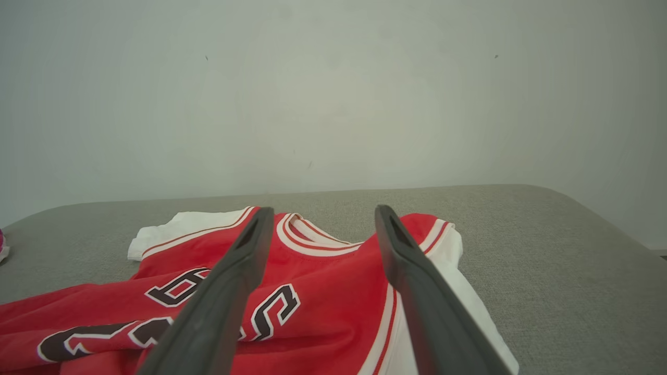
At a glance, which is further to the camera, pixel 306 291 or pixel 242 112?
pixel 242 112

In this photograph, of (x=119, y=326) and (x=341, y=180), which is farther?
(x=341, y=180)

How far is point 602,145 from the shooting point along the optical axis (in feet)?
1.60

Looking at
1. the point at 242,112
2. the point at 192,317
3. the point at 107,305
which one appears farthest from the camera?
the point at 242,112

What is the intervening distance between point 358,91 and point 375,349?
463 mm

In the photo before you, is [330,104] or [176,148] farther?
[176,148]

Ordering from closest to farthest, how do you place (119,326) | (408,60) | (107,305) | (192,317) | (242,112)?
(192,317) < (119,326) < (107,305) < (408,60) < (242,112)

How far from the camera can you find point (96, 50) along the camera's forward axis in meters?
0.51

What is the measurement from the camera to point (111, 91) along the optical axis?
547 millimetres

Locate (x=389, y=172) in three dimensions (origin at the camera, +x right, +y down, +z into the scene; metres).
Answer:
(0.121, -0.079, 0.570)

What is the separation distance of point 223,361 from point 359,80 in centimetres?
52.1

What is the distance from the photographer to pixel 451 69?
46.5 centimetres

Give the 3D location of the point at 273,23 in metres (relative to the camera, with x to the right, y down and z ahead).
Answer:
(-0.114, -0.342, 0.465)

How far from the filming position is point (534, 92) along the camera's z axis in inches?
18.31

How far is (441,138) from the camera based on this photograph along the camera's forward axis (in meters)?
0.53

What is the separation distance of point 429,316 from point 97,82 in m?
0.79

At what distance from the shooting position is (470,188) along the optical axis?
0.43 meters

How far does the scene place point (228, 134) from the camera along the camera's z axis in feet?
1.87

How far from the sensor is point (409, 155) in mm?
549

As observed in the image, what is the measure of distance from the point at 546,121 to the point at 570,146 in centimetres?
7.8

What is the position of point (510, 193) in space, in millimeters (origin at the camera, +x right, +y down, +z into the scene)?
(281, -22, 405)

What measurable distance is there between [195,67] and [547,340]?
0.68 m

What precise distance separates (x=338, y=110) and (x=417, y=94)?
15.7cm
